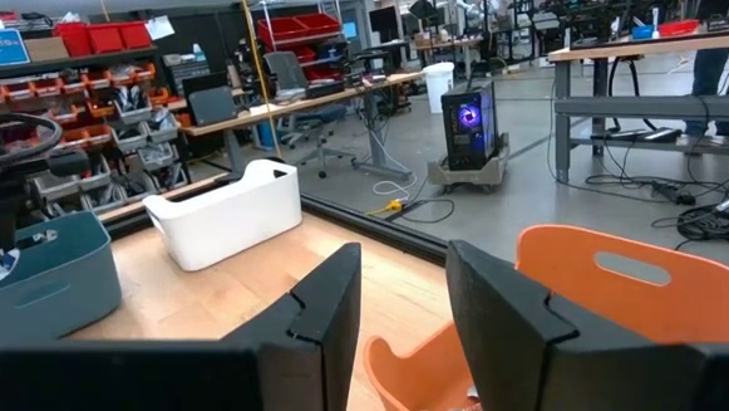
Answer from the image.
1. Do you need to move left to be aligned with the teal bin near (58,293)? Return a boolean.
true
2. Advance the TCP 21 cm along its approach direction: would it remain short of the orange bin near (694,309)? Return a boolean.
false
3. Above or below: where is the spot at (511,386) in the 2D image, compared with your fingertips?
In the 2D image, the spot at (511,386) is below the fingertips.
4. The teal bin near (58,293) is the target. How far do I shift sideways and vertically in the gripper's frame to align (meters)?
In gripper coordinates, pointing the fingers straight at the teal bin near (58,293) calls for a shift of 0.323 m left and 0.189 m down.
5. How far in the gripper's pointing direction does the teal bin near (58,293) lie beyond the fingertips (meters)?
0.249 m.
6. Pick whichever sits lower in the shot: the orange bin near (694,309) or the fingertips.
In the shot, the orange bin near (694,309) appears lower than the fingertips.
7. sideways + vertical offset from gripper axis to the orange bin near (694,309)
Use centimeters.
It's 19.6 cm right and 10.4 cm down in the gripper's frame.
